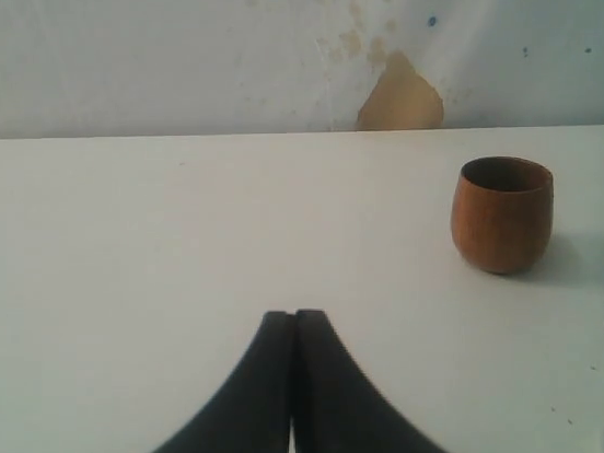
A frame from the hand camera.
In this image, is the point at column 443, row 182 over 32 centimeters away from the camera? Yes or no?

Yes

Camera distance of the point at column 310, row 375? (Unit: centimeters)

Approx. 9.0 centimeters

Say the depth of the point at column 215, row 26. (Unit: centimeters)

Approx. 68.9 centimeters

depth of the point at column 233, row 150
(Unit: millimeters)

Approx. 708 millimeters

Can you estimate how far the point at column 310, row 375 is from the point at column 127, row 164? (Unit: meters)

Approx. 0.650 meters

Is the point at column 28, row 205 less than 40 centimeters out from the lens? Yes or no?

No

